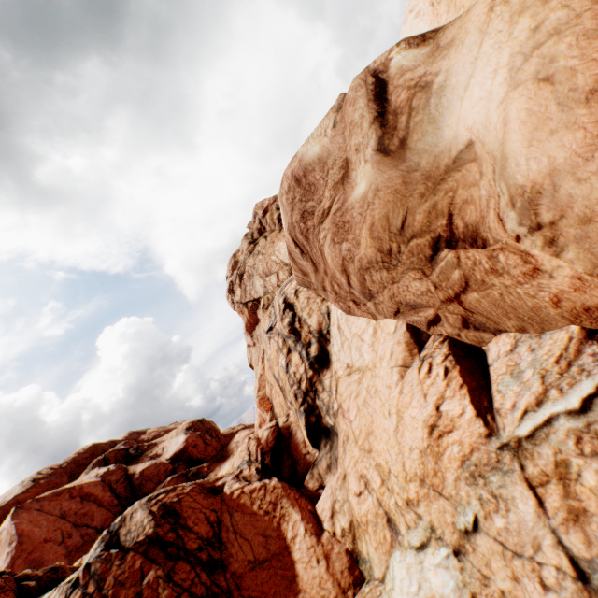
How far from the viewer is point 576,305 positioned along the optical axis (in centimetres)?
564

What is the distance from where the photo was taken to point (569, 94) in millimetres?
4500

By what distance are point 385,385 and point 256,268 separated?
26.8 m

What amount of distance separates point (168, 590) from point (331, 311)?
1101cm

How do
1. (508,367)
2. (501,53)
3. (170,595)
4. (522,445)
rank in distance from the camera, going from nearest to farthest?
(501,53)
(522,445)
(508,367)
(170,595)

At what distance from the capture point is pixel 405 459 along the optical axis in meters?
7.79

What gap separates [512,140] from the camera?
527cm

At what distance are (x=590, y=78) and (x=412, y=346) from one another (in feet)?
22.2

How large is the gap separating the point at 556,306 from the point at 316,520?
9.62 m

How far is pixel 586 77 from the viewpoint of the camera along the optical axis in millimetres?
4312

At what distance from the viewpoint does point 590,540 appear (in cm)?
469

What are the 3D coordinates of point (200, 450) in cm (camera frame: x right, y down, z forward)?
(-1708, 2631, 5181)

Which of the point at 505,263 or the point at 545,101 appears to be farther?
the point at 505,263

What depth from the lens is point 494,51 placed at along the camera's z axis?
17.3 ft

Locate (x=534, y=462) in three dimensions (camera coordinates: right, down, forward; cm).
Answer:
(428, 296, 543)

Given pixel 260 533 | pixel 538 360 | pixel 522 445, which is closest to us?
pixel 522 445

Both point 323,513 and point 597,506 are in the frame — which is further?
point 323,513

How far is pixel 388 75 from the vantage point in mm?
8117

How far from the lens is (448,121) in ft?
22.5

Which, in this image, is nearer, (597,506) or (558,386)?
(597,506)

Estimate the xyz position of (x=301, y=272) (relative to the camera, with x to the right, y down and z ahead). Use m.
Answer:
(0.12, -1.39, 15.55)

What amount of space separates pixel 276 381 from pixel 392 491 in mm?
10342

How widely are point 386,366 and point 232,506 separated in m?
7.81
